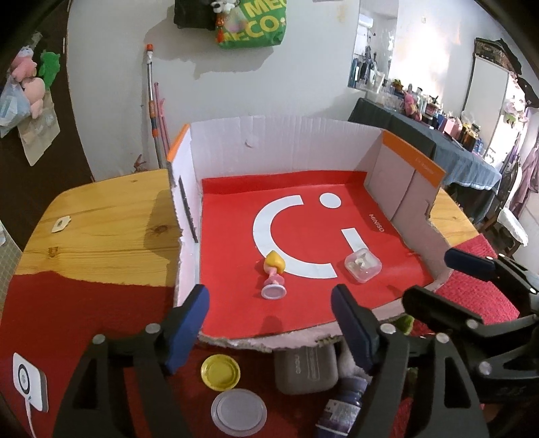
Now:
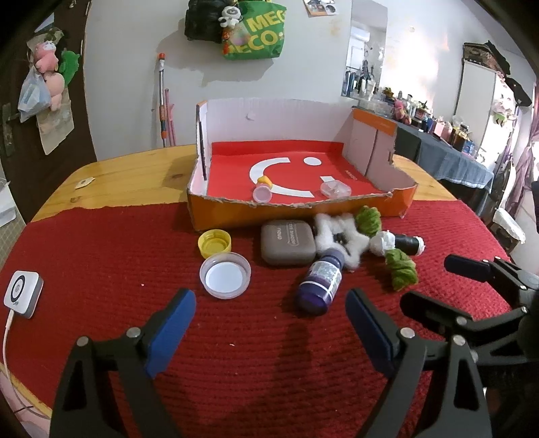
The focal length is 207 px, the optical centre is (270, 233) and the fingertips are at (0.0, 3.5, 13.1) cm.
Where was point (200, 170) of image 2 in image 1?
[188, 241]
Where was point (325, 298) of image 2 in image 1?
out of view
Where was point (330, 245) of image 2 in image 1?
[354, 371]
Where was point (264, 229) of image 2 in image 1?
[278, 359]
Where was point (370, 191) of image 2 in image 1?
[401, 260]
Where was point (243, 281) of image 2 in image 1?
[258, 418]
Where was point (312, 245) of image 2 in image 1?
[335, 375]
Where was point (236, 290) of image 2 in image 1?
[252, 428]
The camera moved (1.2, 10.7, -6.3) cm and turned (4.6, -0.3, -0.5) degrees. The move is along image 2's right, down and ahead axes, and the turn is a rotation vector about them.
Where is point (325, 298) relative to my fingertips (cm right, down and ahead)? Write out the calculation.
In image 1: out of view, so can't triangulate
Depth by eye ≈ 13.3 cm
Right of the camera ≈ 3.8 cm
Down from the camera ≈ 4.5 cm
From the fingertips = (right, down, depth) − fingertips = (3.8, 4.5, 13.3) − (0.0, 3.5, 13.1) = (3.8, 1.0, 0.2) cm
Between the fingers? maybe
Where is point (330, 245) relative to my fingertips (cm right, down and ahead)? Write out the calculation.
In image 1: (354, 371)
Lens distortion: too large to triangulate
Depth by eye ≈ 18.5 cm
Right of the camera ≈ 5.6 cm
Down from the camera ≈ 1.1 cm
From the fingertips = (right, down, depth) − fingertips = (5.6, 1.1, 18.5) − (0.0, 3.5, 13.1) = (5.6, -2.4, 5.4) cm
Between the fingers? no
